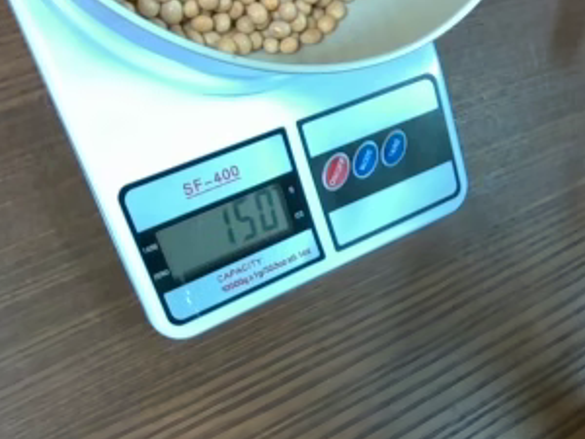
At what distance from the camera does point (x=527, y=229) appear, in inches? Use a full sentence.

The z-distance from the camera to point (x=527, y=229) is 12.5 inches.

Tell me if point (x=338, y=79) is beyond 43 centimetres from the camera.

No

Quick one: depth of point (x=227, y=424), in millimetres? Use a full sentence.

Looking through the camera, point (x=227, y=424) is about 260 millimetres away.

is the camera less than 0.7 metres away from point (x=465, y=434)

Yes

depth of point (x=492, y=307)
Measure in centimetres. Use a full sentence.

The camera is separated from point (x=492, y=307) by 30.9 centimetres.

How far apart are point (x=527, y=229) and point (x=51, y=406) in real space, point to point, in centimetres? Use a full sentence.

The distance of point (x=527, y=229) from point (x=51, y=406) is about 23.4 centimetres.

